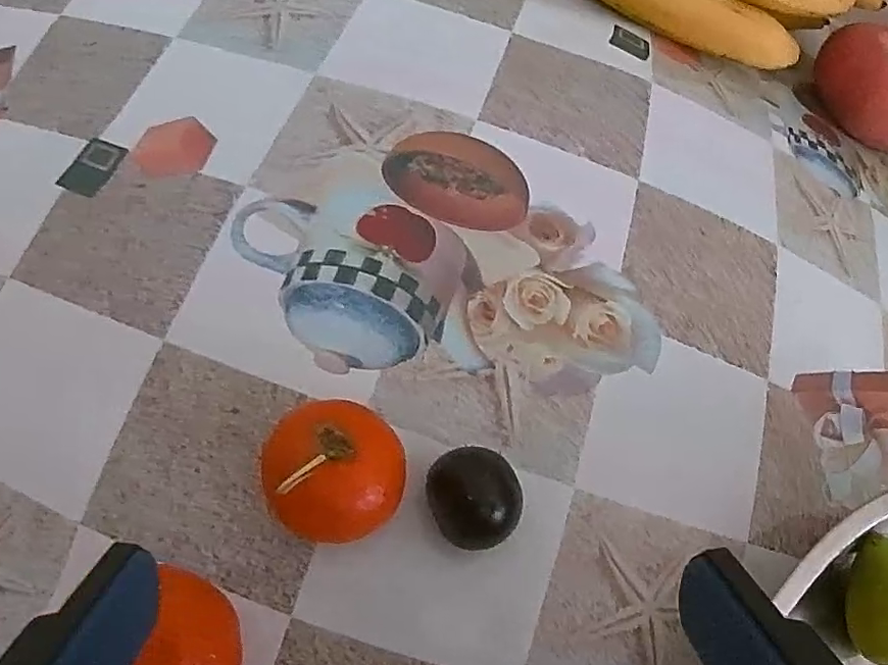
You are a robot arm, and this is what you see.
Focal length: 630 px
The dark plum has a width of 1.0 inches.
A grasp on the orange tangerine requires a jaw opening of about 1.4 inches.
